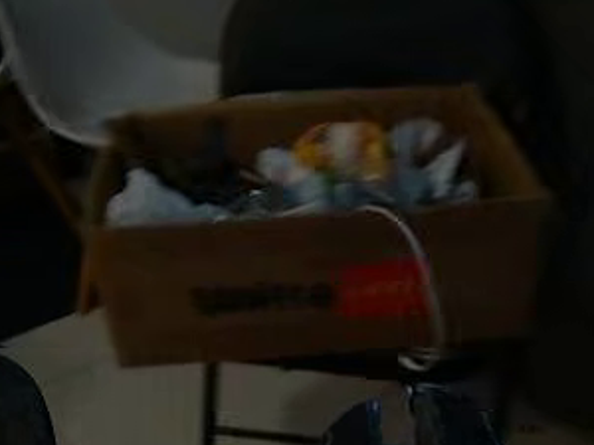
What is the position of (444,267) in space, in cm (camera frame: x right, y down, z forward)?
(14.1, 4.4, 76.6)

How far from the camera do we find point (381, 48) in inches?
39.74

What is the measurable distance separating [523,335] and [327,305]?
0.675 ft

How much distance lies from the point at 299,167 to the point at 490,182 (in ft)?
0.680

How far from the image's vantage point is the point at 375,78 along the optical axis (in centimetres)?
101.5

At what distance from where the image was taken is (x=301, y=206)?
77.9 centimetres

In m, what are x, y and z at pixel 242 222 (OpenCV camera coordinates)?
(-0.050, 0.001, 0.753)

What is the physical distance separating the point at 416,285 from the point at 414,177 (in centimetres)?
11.4

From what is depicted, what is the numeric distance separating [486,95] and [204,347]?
17.67 inches

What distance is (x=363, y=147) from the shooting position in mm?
823

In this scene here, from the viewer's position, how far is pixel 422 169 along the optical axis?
840 mm

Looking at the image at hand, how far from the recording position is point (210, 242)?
30.17 inches

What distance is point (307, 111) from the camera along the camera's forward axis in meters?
0.985

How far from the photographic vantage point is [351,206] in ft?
2.517

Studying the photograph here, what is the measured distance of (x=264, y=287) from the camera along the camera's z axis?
78.3cm

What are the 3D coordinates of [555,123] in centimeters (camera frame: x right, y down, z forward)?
(32.1, -12.2, 100.2)

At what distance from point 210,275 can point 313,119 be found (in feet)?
0.955

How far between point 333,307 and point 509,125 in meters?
0.345
